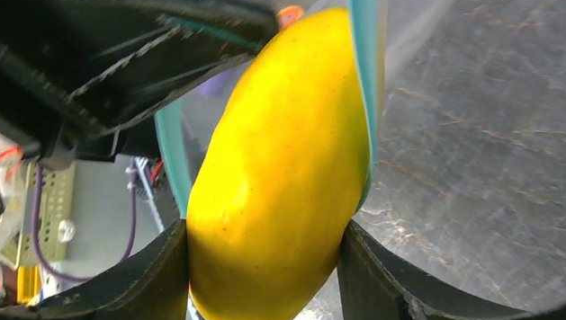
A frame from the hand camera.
In three-dimensional space, how far apart are the surface at <413, 48> and the surface at <287, 241>? Give it in cm. Digits only. Answer: 23.2
depth of the surface at <456, 5> relative to the surface at <562, 120>, how much more
Give it in cm. Digits only. Answer: 5.1
I need the depth offset of the surface at <413, 48> relative to the surface at <135, 74>, please. Give it in cm. Digits only. Answer: 14.5
If you measured straight from the surface at <456, 5> to the surface at <562, 120> with a ruler, what would you get? Give it in cm. Digits only. Answer: 10.7
